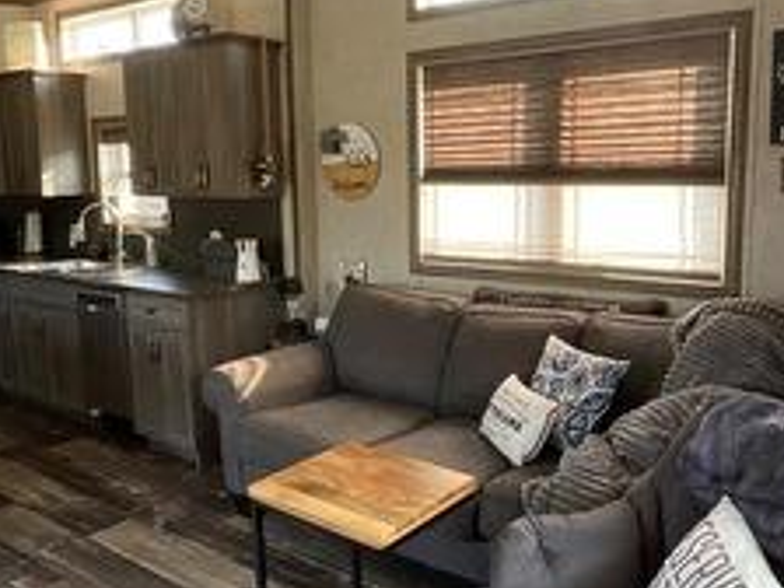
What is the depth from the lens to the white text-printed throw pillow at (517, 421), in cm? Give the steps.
Opposite edges: (538, 392), (496, 453)
Real size across the line of sight ≈ 27.5 cm
Size in pixels = √((538 − 496)² + (453 − 392)²) = 74 px
Focal length ≈ 730 px
Distance from the camera = focal length × real size / size in pixels = 730 × 27.5 / 74 = 271.3 cm
